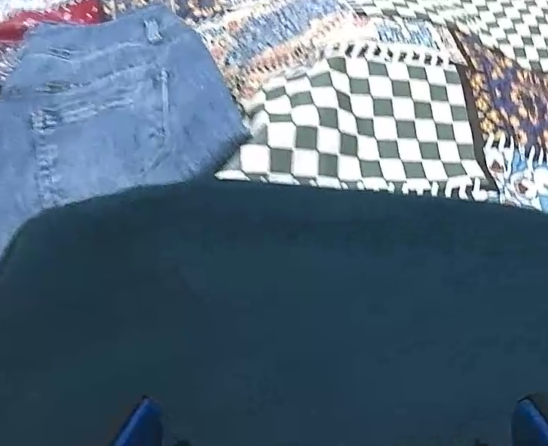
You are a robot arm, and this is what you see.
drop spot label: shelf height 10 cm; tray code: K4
How far are the surface at <488, 31> and the patchwork bedspread seen at <381, 112> from each other (m)? Roughly is fine. Digits only.
0.23
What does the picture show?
Folded blue jeans and a large dark teal piece of fabric lie on a patterned, patchwork-style cloth, with blue gripper tips at the bottom edge.
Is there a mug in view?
No, no mug.
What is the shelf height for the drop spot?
10 cm
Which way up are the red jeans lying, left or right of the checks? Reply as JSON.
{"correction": "the jeans are blue, not red", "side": "left"}
Depth of the patchwork bedspread seen at <381, 112> from the viewer (m)? Roughly is fine. Digits only.
0.29
